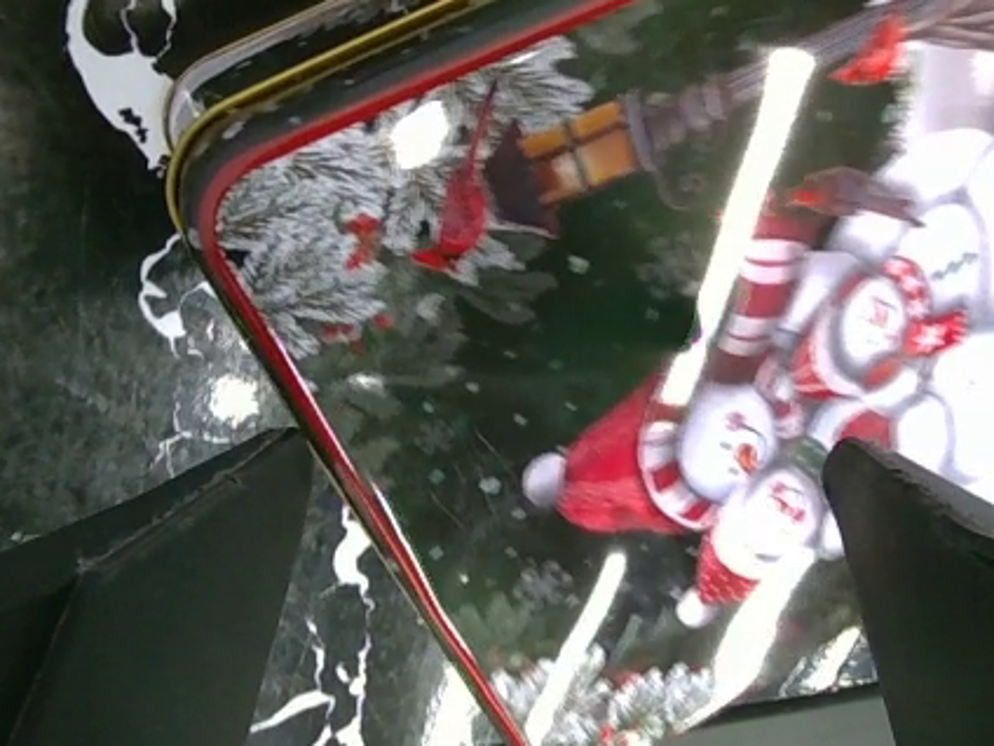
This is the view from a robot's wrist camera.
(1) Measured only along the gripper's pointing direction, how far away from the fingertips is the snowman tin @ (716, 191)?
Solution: 3.3 centimetres
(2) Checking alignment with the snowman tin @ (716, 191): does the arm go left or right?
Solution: right
